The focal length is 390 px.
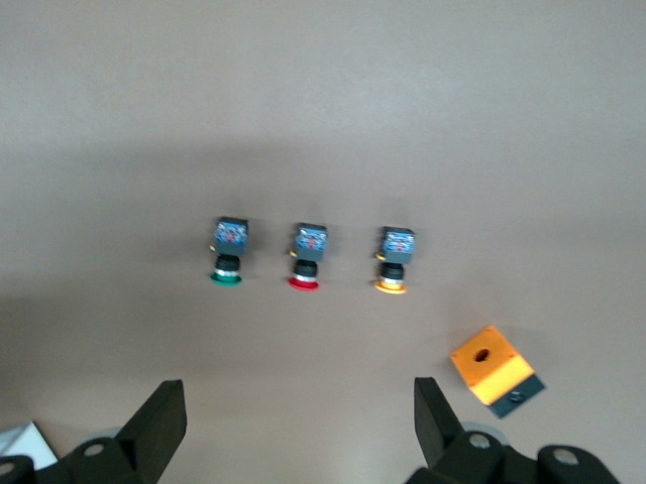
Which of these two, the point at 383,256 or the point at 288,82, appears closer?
the point at 288,82

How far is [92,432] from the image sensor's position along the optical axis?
551mm

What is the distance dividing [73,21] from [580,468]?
524 millimetres

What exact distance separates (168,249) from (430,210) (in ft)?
1.063

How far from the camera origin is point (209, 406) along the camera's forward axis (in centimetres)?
54.8

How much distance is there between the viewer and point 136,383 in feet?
1.741

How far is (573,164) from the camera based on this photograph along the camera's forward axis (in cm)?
46.6

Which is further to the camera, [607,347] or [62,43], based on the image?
[607,347]

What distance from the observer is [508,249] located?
496 millimetres

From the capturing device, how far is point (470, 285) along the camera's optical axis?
0.510m

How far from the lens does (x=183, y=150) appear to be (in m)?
0.442

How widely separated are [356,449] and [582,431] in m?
0.348

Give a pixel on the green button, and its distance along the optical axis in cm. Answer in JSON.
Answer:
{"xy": [225, 252], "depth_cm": 45.1}

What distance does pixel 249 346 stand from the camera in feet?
1.710

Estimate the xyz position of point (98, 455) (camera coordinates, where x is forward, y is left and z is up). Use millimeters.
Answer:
(101, 59, -55)

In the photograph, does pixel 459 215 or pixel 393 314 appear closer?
pixel 459 215

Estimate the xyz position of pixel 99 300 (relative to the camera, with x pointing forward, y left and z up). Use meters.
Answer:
(0.493, 0.287, -0.073)

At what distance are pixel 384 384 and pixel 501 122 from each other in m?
0.374
